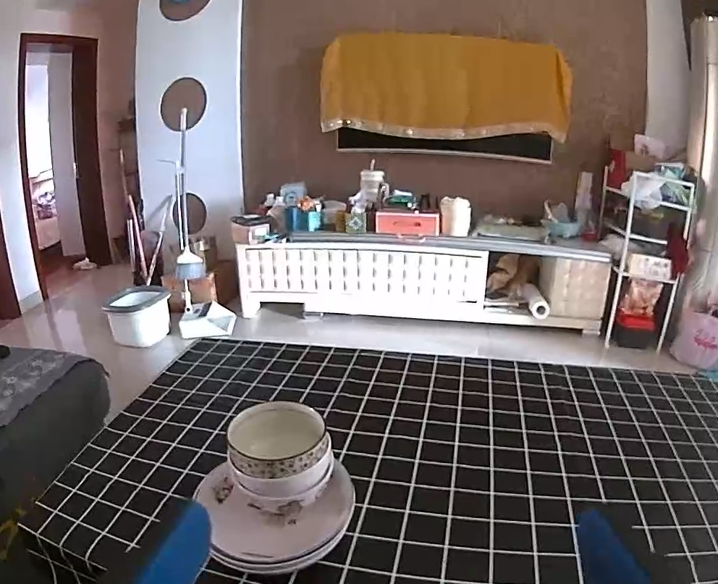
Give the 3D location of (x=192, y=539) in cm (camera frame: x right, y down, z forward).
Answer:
(-4.4, 6.0, 9.4)

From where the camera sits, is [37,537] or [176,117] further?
[176,117]

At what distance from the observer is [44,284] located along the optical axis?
2.679 meters

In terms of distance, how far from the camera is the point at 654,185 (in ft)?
4.970

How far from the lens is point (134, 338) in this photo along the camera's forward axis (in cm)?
178.1

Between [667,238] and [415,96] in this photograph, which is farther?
[415,96]

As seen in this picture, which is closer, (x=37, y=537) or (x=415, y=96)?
(x=37, y=537)

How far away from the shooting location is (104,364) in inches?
66.89

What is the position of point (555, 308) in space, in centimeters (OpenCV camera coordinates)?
(87.7, 5.0, 184.8)

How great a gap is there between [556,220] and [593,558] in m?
2.004

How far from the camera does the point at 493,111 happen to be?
6.075ft

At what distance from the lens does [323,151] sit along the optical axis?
6.998 feet

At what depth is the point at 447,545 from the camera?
0.394 meters

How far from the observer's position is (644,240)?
1584 mm

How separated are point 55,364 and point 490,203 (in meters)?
1.881

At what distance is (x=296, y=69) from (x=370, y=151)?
1.943ft

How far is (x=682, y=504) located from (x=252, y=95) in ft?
7.725

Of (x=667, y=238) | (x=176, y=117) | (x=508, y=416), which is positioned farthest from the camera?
(x=176, y=117)

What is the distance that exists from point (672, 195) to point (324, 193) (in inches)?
63.99

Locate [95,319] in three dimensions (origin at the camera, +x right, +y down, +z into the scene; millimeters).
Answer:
(-1513, 87, 2221)

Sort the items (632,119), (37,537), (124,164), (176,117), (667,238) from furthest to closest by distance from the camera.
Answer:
(124,164), (176,117), (632,119), (667,238), (37,537)

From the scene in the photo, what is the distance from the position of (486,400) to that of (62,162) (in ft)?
13.753

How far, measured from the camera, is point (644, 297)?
1.663m
